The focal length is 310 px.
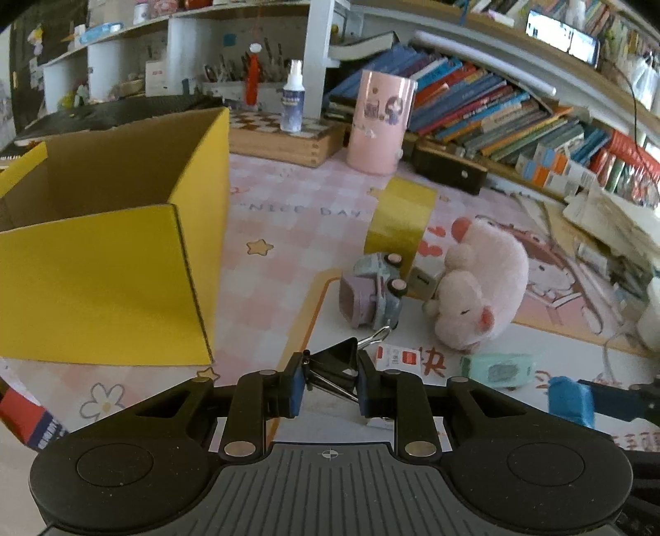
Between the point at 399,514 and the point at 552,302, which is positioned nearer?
the point at 399,514

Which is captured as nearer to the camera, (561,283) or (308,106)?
(561,283)

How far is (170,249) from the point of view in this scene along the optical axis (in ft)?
0.401

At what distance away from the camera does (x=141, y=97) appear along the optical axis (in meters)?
0.601

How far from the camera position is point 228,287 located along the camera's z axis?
0.795ft

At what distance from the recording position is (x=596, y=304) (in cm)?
29.8

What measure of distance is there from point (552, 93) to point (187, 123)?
0.647 meters

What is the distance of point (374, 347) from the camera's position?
0.701 feet

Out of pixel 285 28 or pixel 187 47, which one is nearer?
pixel 187 47

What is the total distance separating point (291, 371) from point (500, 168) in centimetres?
60.0

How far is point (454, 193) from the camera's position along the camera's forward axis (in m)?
0.459

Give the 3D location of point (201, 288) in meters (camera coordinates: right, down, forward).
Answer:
(-0.072, 0.002, 0.160)

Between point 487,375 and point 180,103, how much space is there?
737 mm

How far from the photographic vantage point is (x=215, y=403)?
87 mm

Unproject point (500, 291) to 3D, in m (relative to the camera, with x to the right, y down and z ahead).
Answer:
(0.119, 0.005, 0.195)

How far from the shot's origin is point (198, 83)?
659mm

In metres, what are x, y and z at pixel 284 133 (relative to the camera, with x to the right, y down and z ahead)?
(-0.073, -0.230, 0.427)

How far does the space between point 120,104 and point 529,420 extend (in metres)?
0.989

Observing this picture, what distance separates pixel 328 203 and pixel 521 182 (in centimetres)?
42.1

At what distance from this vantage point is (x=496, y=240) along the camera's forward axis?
21.0 cm

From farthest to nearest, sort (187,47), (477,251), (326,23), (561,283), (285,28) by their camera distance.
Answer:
(285,28) > (187,47) > (326,23) > (561,283) > (477,251)

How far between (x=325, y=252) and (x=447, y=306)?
133 millimetres

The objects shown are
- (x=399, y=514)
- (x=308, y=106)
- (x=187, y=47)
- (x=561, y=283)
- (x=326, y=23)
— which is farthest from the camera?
(x=187, y=47)
